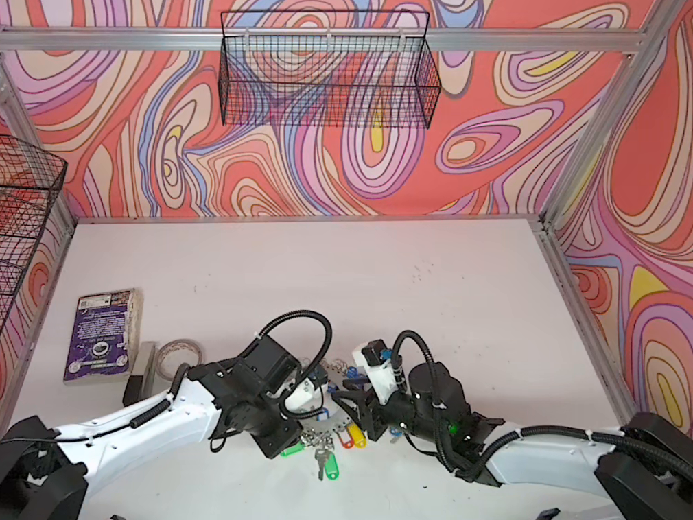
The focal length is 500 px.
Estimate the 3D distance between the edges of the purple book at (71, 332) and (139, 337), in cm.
14.0
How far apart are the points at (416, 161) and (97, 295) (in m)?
0.771
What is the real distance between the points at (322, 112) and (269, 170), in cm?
19.0
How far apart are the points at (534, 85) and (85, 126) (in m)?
0.945
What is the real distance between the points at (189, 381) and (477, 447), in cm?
37.8
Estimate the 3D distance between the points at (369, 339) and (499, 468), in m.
0.249
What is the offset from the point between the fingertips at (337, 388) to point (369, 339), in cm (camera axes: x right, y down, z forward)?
4.2, -9.4, -7.7
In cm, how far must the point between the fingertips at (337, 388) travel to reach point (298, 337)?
18.2
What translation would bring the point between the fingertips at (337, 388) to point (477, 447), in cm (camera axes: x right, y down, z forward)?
16.1, 2.6, -20.8
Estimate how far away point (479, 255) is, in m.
1.189
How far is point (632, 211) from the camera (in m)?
0.997
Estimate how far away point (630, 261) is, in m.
0.989
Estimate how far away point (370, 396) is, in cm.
76.8
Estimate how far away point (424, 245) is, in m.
1.237
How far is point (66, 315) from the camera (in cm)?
107.7
